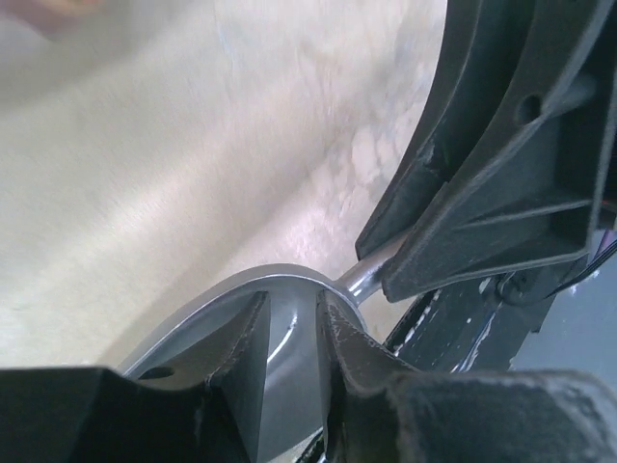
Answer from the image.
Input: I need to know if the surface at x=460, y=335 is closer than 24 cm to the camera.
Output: No.
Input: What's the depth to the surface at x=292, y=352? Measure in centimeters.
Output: 18.2 cm.
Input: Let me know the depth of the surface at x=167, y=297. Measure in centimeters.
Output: 21.3 cm.
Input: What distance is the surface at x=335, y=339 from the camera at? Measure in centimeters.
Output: 9.5 cm.
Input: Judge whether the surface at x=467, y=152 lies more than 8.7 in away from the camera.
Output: No.
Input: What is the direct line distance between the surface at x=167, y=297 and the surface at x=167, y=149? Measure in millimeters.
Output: 85 mm.
